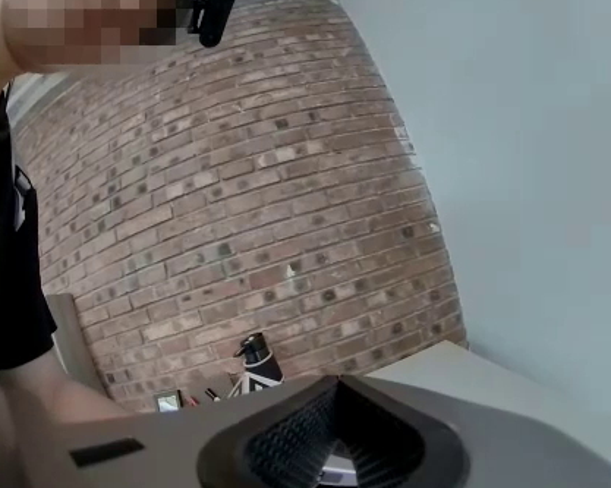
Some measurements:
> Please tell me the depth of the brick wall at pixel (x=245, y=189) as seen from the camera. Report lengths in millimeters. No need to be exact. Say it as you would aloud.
six hundred ninety-two millimetres
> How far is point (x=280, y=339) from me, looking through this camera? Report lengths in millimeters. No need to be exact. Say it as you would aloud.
six hundred forty-eight millimetres
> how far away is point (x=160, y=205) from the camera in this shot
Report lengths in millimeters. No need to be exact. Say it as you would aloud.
six hundred eighty-nine millimetres
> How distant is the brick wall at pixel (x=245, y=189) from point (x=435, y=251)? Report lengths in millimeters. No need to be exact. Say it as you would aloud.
six hundred fifty-four millimetres
